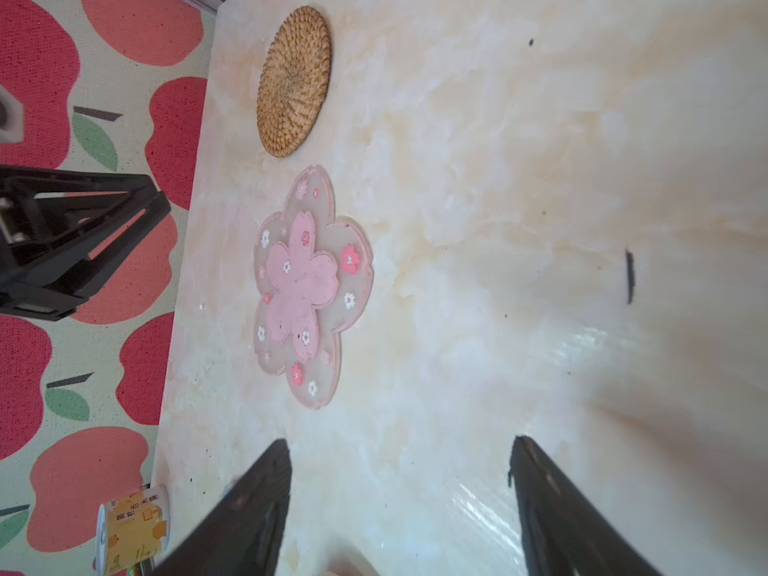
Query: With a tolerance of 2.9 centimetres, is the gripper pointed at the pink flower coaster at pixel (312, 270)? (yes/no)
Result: no
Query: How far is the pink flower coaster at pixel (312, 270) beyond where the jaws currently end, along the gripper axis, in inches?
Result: Close to 5.4 inches.
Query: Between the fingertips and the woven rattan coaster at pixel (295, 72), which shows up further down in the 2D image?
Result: The fingertips are further down in the 2D image.
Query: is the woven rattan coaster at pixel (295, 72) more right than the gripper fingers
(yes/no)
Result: no
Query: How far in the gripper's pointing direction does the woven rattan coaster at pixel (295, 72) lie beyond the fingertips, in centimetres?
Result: About 23.2 centimetres along the axis.
